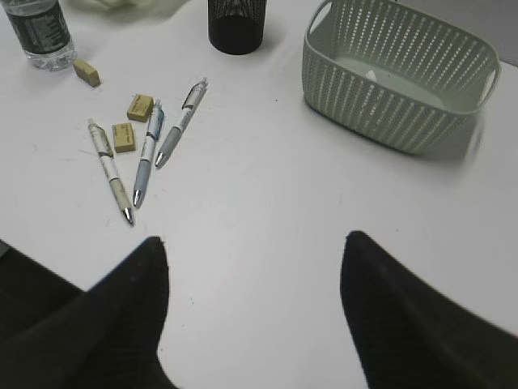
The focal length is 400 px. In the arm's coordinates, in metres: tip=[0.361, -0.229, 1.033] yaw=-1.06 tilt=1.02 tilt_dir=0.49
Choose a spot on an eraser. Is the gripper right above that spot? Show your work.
Eraser: at (141, 107)
Spot straight below the gripper: (240, 381)
Gap right in the image ≈ -0.119 m
Gap up in the image ≈ 0.287 m
Image right, in the arm's axes = (cos(yaw), sin(yaw)) = (cos(-1.06), sin(-1.06)) = (0.489, -0.872)
Image up, in the arm's axes = (-sin(yaw), cos(yaw)) = (0.872, 0.489)
Move = gap right * image right + gap up * image up = -0.119 * (0.489, -0.872) + 0.287 * (0.872, 0.489) = (0.192, 0.244) m
Goal = tip + move = (0.361, -0.229) + (0.192, 0.244) = (0.553, 0.015) m
Distance to move = sqrt(0.192^2 + 0.244^2) = 0.310 m
Lined up (within 0.02 m)? 0.310 >= 0.02, so no
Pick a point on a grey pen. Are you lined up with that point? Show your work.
Grey pen: at (197, 93)
Spot straight below the gripper: (240, 381)
Gap right in the image ≈ -0.057 m
Gap up in the image ≈ 0.318 m
Image right, in the arm's axes = (cos(yaw), sin(yaw)) = (cos(-1.06), sin(-1.06)) = (0.489, -0.872)
Image up, in the arm's axes = (-sin(yaw), cos(yaw)) = (0.872, 0.489)
Move = gap right * image right + gap up * image up = -0.057 * (0.489, -0.872) + 0.318 * (0.872, 0.489) = (0.249, 0.205) m
Goal = tip + move = (0.361, -0.229) + (0.249, 0.205) = (0.610, -0.024) m
Distance to move = sqrt(0.249^2 + 0.205^2) = 0.323 m
Lined up (within 0.02 m)? 0.323 >= 0.02, so no
